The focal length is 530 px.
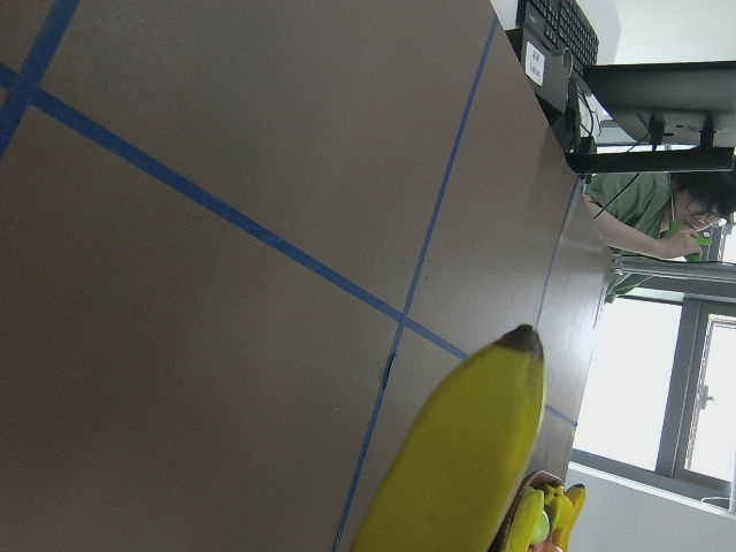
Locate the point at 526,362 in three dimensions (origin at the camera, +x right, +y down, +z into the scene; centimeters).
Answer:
(4.3, 2.3, 14.6)

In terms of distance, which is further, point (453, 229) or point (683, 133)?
point (683, 133)

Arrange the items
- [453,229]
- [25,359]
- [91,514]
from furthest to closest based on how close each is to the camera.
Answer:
[453,229] → [91,514] → [25,359]

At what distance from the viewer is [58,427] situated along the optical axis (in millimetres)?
297

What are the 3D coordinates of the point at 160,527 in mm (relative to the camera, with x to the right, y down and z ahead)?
(-139, 167, 358)

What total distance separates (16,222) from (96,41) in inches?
4.19

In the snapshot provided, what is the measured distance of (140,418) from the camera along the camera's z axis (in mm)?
337

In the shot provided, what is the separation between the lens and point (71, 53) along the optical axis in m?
0.280

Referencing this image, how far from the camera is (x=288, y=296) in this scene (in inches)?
16.85

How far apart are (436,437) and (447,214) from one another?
0.485m

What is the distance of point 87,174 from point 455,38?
0.434 metres

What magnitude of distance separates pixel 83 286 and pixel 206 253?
0.273ft

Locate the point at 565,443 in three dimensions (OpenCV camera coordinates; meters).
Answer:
(0.415, 0.348, 1.125)

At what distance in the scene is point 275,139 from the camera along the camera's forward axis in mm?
398

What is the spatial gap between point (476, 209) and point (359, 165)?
243 millimetres

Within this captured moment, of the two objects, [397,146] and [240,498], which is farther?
[397,146]

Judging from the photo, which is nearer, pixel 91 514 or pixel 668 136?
pixel 91 514

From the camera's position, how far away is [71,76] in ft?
0.923

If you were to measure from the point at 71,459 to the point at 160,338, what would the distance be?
83 millimetres

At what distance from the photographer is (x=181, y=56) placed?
33.0 centimetres

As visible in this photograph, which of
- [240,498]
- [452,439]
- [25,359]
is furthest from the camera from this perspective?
[240,498]

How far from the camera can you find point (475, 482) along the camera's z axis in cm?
14.5

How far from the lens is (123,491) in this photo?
0.333 m
